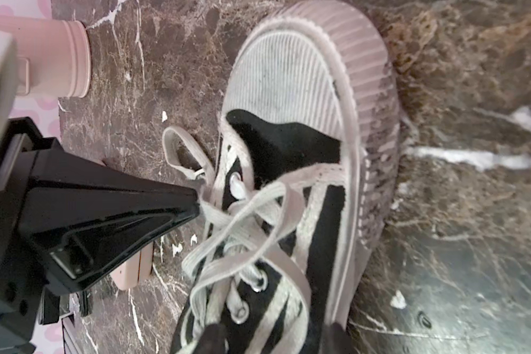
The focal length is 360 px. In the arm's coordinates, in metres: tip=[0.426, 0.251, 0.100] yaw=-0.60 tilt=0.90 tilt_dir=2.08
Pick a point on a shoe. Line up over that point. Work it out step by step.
Shoe: pixel (300, 182)
Where the gripper would land: (423, 248)
Gap right in the picture ≈ -0.029 m
Gap up in the picture ≈ 0.028 m
Picture right, in the arm's axes = (cos(yaw), sin(yaw)) = (cos(-0.60), sin(-0.60)) = (0.825, -0.565)
Picture up, in the arm's axes = (-sin(yaw), cos(yaw)) = (0.565, 0.825)
Move = gap right · picture right + gap up · picture up = -0.029 · (0.825, -0.565) + 0.028 · (0.565, 0.825) = (-0.008, 0.039) m
New position = tip + move = (0.426, 0.251) + (-0.008, 0.039) = (0.418, 0.290) m
Length of the move = √((-0.008)² + 0.039²) = 0.040 m
Lined up to begin with (within 0.02 m)? 0.040 ≥ 0.02, so no
